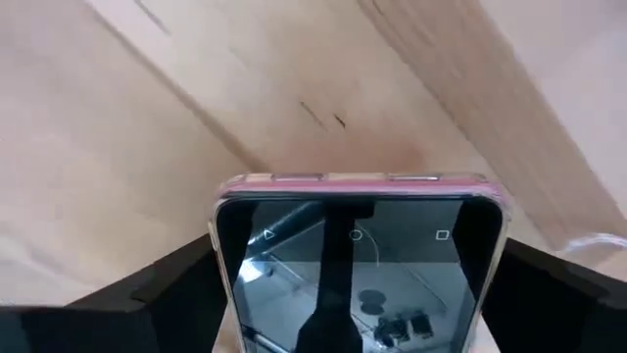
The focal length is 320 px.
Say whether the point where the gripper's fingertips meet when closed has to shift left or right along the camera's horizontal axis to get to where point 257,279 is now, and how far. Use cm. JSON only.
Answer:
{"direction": "left", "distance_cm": 2.6}

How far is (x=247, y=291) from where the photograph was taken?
0.087 meters

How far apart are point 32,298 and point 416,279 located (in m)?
0.159

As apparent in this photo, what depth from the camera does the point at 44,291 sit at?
134 millimetres

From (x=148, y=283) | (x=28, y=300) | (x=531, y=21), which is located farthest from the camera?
(x=28, y=300)

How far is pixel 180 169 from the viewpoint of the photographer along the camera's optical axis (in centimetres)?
11.7

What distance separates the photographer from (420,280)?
0.269ft

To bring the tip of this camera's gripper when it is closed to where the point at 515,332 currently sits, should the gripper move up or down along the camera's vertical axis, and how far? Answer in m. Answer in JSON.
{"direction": "down", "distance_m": 0.019}

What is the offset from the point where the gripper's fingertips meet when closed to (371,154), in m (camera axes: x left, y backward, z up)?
(-0.011, -0.008, 0.027)

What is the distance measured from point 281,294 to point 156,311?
0.113 feet

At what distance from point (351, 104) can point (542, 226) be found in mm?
96

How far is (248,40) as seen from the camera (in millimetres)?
103

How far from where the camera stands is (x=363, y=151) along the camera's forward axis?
0.117 m

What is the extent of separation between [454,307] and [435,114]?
64 millimetres

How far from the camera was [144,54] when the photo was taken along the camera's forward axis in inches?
4.06

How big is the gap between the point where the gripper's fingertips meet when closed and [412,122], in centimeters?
4.6

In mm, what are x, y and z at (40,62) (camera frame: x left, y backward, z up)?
(89, -103, 38)

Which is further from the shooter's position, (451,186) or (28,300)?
(28,300)

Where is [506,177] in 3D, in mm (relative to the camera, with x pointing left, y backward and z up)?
(-74, -122, 0)

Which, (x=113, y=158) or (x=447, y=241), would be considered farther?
(x=113, y=158)

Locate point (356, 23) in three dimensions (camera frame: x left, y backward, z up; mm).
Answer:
(-13, -102, 50)

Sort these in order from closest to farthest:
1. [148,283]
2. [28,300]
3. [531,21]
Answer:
[148,283] → [531,21] → [28,300]

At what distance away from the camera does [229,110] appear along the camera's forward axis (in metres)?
0.110

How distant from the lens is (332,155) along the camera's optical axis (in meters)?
0.117

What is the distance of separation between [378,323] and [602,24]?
0.120 meters

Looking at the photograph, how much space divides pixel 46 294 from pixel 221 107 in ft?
0.374
